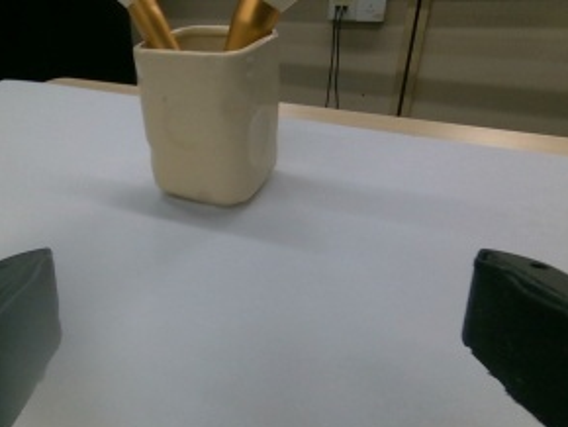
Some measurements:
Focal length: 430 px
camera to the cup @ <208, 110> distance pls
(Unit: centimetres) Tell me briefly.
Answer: The depth of the cup @ <208, 110> is 27 centimetres.
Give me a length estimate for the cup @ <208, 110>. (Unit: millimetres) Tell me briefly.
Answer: The longest measurement of the cup @ <208, 110> is around 134 millimetres.
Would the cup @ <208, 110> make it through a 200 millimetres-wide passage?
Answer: Yes.
